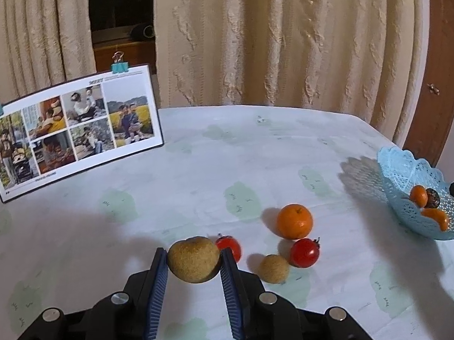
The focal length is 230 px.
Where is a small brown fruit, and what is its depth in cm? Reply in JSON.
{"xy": [192, 260], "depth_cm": 11.0}
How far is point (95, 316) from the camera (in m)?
0.06
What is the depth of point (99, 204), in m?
0.28
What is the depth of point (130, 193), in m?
0.29
